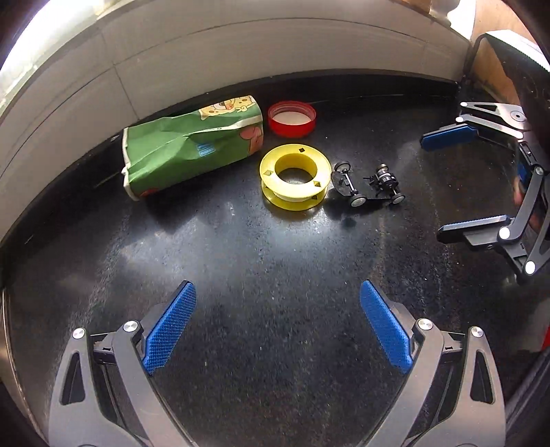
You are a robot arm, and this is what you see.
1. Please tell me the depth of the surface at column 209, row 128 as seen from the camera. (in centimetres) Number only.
15.6
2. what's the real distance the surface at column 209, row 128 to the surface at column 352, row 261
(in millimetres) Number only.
152
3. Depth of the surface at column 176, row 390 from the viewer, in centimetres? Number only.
9.9
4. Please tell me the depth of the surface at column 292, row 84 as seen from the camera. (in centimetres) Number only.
20.2
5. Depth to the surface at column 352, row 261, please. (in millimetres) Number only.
142
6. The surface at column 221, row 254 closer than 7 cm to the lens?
Nope.
